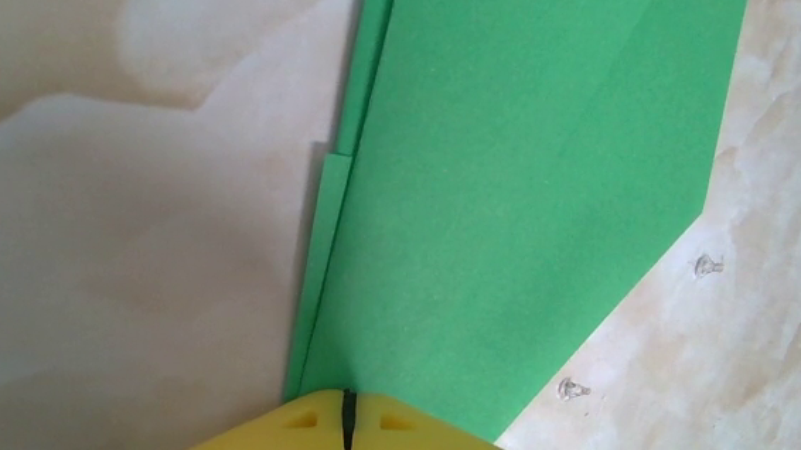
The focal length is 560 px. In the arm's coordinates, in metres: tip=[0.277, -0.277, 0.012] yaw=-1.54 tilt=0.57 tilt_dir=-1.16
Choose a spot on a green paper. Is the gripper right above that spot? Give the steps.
Green paper: at (537, 152)
Where the gripper would land: (341, 416)
Gap right in the image: about 0.038 m
Gap up in the image: about 0.044 m
Image right, in the arm's axes = (cos(yaw), sin(yaw)) = (cos(-1.54), sin(-1.54)) = (0.031, -1.000)
Image up, in the arm's axes = (-sin(yaw), cos(yaw)) = (1.000, 0.031)
Move = gap right * image right + gap up * image up = 0.038 * (0.031, -1.000) + 0.044 * (1.000, 0.031) = (0.045, -0.037) m
Target = tip + move = (0.277, -0.277) + (0.045, -0.037) = (0.322, -0.314) m
Length of the move = sqrt(0.045^2 + (-0.037)^2) = 0.058 m
Lined up (within 0.02 m)? 0.058 >= 0.02, so no
